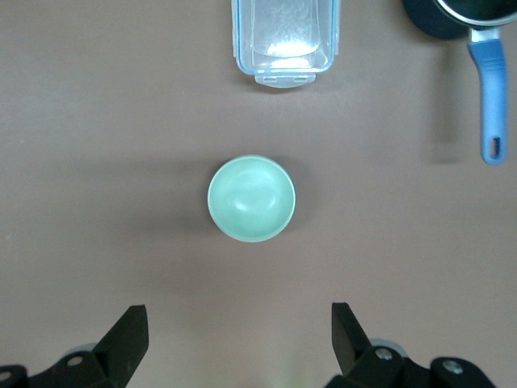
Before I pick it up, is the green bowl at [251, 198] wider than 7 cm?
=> yes
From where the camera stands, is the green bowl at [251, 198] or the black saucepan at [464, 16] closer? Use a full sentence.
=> For the green bowl at [251, 198] versus the black saucepan at [464, 16], closer to the camera is the black saucepan.
